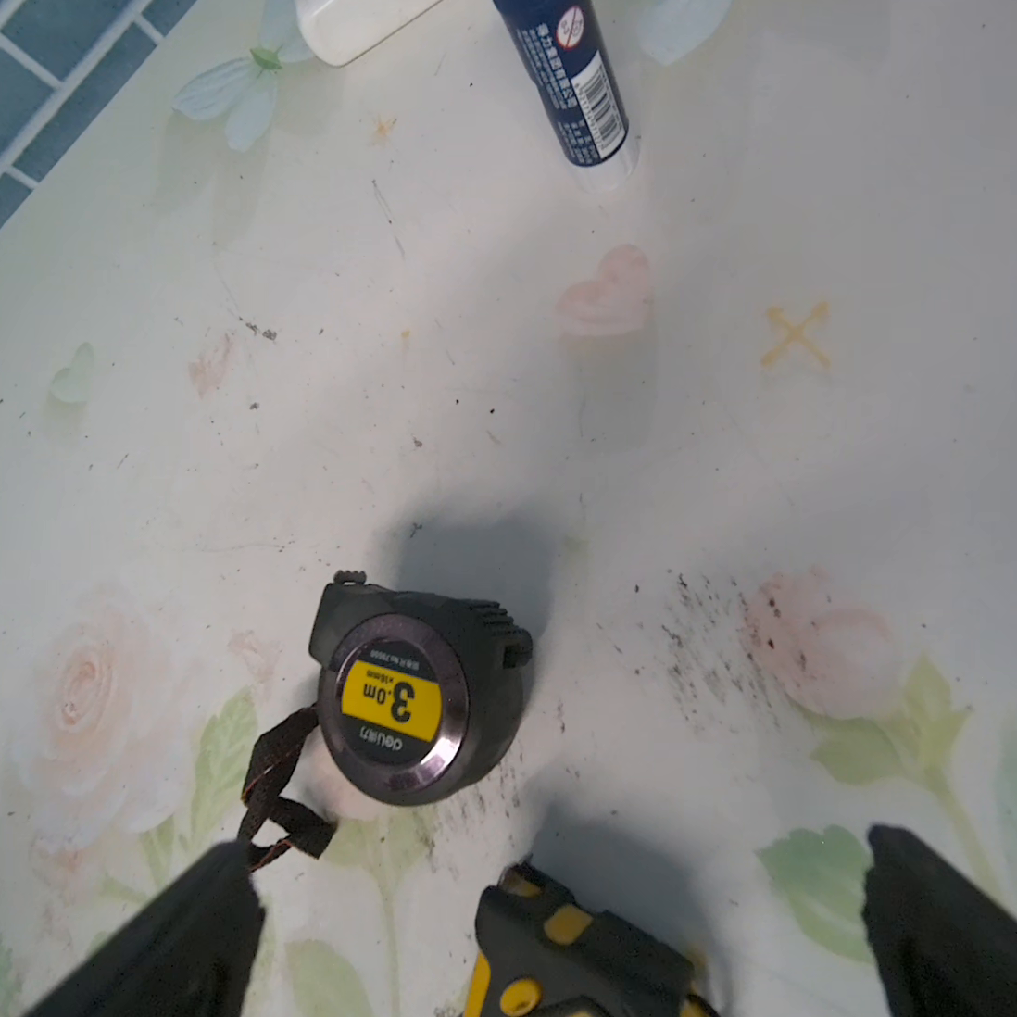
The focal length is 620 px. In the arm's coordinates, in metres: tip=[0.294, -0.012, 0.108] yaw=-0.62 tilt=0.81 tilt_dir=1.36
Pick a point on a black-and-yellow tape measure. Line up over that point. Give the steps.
Black-and-yellow tape measure: at (571, 969)
Where the gripper would land: (678, 777)
Gap right in the picture ≈ -0.022 m
Gap up in the picture ≈ -0.039 m
Picture right, in the arm's axes = (cos(yaw), sin(yaw)) = (cos(-0.62), sin(-0.62)) = (0.814, -0.581)
Picture up, in the arm's axes = (-sin(yaw), cos(yaw)) = (0.581, 0.814)
Move = gap right × picture right + gap up × picture up = -0.022 × (0.814, -0.581) + (-0.039) × (0.581, 0.814) = (-0.041, -0.019) m
Goal = tip + move = (0.294, -0.012) + (-0.041, -0.019) = (0.253, -0.031) m
Distance to move = √((-0.041)² + (-0.019)²) = 0.045 m
Lined up before moving (within 0.02 m)? 0.045 ≥ 0.02, so no
